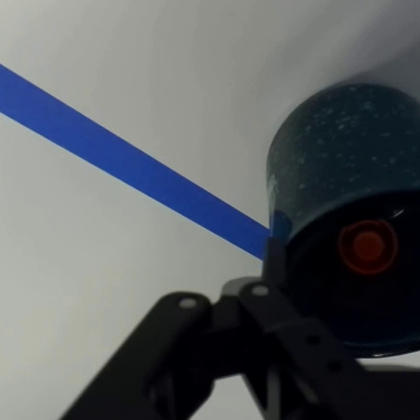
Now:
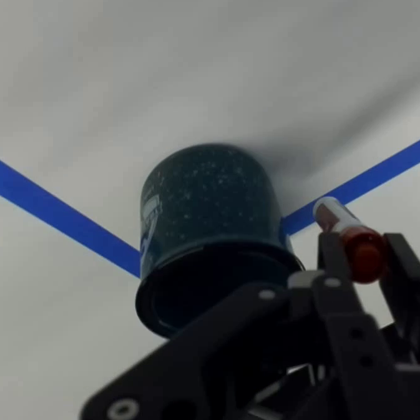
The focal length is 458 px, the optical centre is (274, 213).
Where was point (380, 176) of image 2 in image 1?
out of view
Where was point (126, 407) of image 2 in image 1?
on the gripper
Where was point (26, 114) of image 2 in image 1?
[188, 98]
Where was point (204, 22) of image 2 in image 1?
out of view
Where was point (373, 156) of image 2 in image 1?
out of view
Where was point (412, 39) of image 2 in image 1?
out of view
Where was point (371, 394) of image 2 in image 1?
on the gripper
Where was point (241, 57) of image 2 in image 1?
out of view
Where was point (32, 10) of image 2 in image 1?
out of view
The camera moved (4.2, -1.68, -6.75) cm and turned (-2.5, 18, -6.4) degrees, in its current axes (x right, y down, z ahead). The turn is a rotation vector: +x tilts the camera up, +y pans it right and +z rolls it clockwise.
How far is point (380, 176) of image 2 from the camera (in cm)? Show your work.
Same point in image 1: out of view, so can't triangulate
Depth by eye ≈ 38.0 cm
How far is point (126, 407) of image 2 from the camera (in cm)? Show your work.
Same point in image 1: it moves with the camera, so can't triangulate
Depth by eye ≈ 8.3 cm
